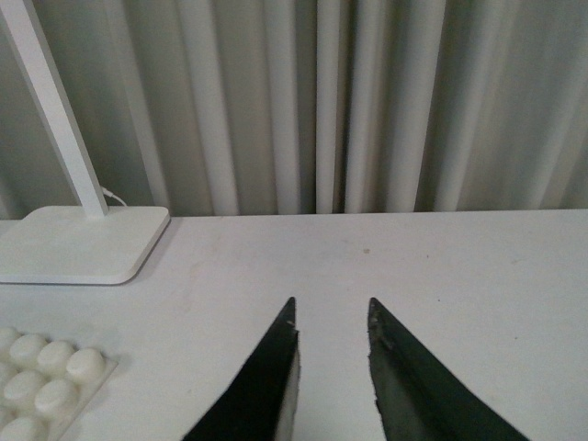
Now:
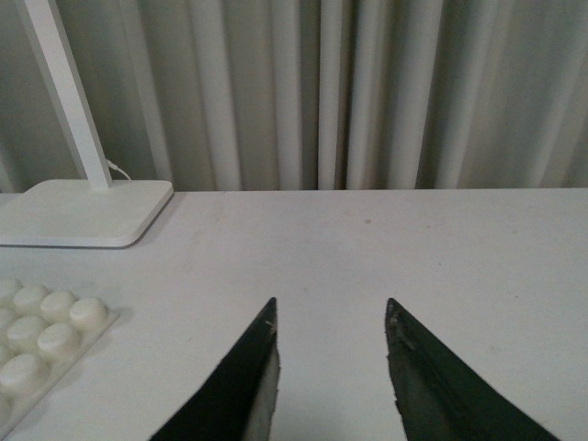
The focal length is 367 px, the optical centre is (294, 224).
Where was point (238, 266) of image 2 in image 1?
[237, 305]
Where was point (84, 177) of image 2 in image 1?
[79, 204]
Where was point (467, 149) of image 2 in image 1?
[466, 172]
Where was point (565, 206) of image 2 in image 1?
[565, 231]
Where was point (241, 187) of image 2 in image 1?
[238, 213]
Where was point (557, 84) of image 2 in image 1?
[557, 109]
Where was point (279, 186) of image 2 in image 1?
[277, 211]
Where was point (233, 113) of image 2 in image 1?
[230, 138]
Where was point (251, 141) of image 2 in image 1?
[248, 164]
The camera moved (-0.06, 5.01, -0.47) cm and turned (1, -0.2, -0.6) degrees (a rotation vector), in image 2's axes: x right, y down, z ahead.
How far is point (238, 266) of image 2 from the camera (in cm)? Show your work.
Match in image 1: (237, 305)
Lens distortion: small
With the camera's turn undone = (237, 305) rotated by (-1, 0.2, 0.6) degrees = (237, 311)
Parallax in y = 311 - 266 = 45 px
Pixels from centre = 311 - 224 = 87 px
Depth = (focal length * move down - pixels from centre * move ahead) / parallax = (367 * 5.01 - 87 * (-0.47)) / 45 = (1838.67 - (-40.89)) / 45 = 1879.56 / 45 = 41.8 cm
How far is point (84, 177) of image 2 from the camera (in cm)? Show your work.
Match in image 1: (79, 204)
Lens distortion: small
With the camera's turn undone = (79, 204) rotated by (-1, 0.2, 0.6) degrees = (81, 208)
Parallax in y = 208 - 177 = 31 px
Pixels from centre = 208 - 224 = -16 px
Depth = (focal length * move down - pixels from centre * move ahead) / parallax = (367 * 5.01 - (-16) * (-0.47)) / 31 = (1838.67 - 7.52) / 31 = 1831.15 / 31 = 59.1 cm
